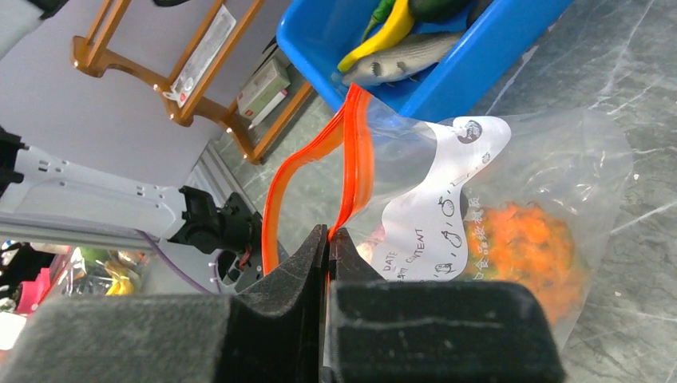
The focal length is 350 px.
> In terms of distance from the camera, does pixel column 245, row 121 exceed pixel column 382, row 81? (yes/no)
yes
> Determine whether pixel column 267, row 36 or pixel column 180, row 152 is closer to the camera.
pixel column 267, row 36
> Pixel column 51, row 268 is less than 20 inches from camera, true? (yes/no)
no
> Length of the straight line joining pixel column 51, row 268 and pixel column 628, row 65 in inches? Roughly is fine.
66
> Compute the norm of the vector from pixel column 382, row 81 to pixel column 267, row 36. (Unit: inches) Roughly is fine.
13
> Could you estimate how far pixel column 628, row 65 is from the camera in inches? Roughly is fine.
13
